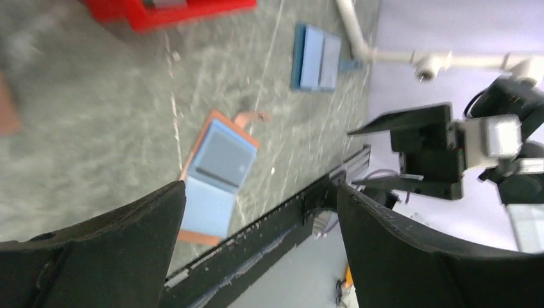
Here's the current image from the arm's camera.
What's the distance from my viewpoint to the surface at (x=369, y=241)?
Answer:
10.0 centimeters
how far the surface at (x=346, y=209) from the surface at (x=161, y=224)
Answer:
8.3 centimeters
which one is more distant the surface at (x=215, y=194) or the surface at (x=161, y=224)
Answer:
The surface at (x=215, y=194)
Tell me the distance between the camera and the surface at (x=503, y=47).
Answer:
59.6 centimeters
